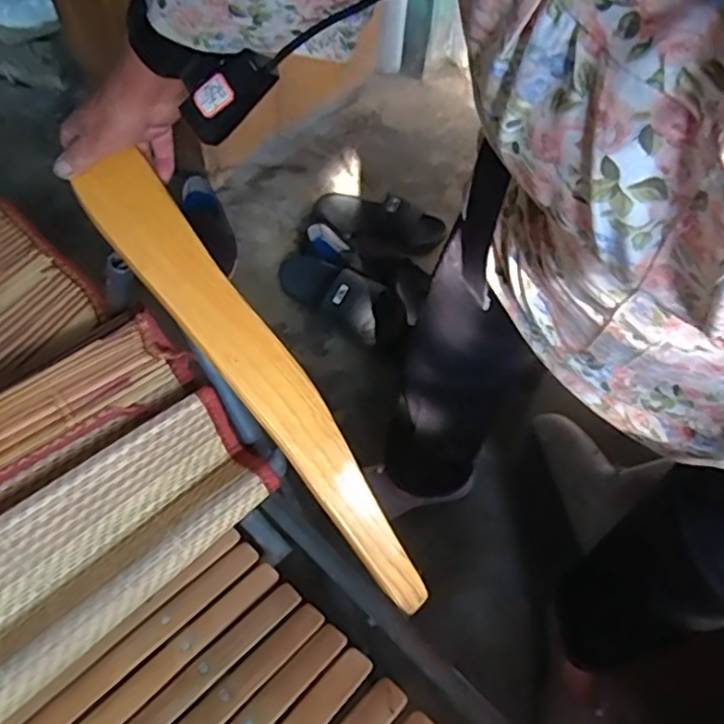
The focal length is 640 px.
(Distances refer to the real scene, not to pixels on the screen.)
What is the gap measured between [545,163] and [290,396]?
0.343 m

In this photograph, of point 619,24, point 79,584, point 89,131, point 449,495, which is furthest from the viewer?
point 449,495

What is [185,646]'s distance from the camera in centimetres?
54.6

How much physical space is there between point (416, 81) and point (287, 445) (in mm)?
1430

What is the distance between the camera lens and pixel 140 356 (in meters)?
0.656

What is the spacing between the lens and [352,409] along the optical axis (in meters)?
1.122

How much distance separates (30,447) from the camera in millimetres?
613

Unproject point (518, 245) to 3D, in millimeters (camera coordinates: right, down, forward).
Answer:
(114, -85, 465)

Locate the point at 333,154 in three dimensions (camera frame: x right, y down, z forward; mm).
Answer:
(-67, -494, 1517)

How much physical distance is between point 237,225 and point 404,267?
1.288ft

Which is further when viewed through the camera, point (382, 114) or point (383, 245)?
point (382, 114)

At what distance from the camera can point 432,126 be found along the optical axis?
5.413ft

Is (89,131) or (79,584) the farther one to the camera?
(79,584)

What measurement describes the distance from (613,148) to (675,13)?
0.137 feet

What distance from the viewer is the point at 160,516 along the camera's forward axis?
61.5 centimetres

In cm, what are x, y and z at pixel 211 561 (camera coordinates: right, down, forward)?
(-14.2, 18.9, 60.4)

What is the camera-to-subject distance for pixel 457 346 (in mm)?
621

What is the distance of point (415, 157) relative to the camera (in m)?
1.565

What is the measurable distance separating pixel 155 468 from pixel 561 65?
0.525 metres

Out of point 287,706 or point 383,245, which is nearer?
point 287,706

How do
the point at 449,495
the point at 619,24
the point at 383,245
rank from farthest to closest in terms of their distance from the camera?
the point at 383,245, the point at 449,495, the point at 619,24

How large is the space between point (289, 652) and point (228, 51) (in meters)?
0.456

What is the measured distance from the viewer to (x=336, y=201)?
1.396 m
